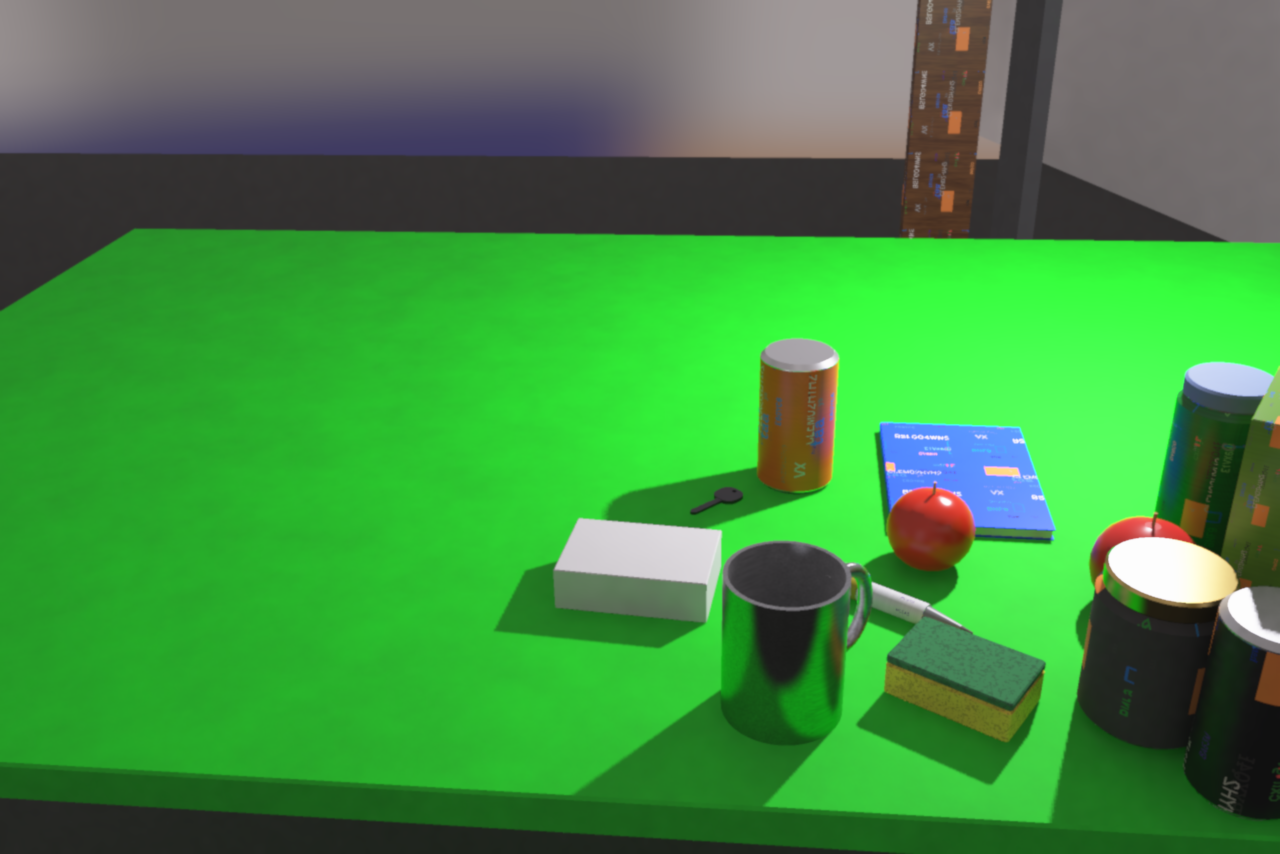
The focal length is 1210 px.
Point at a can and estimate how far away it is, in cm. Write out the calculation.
Location: (797, 415)
Edge pixels: (794, 493), (800, 339)
Size in pixels = √((800 − 794)² + (493 − 339)²) = 154 px
True size ≈ 13.2 cm
Depth = focal length × true size / size in pixels = 1210 × 13.2 / 154 = 103.7 cm
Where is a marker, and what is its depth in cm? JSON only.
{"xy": [903, 606], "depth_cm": 87.4}
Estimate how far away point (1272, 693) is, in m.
0.657
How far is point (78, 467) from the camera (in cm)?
112.3
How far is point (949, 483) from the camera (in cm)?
104.5
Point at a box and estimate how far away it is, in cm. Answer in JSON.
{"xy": [639, 570], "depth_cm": 88.6}
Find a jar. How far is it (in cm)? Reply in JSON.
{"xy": [1208, 449], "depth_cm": 89.6}
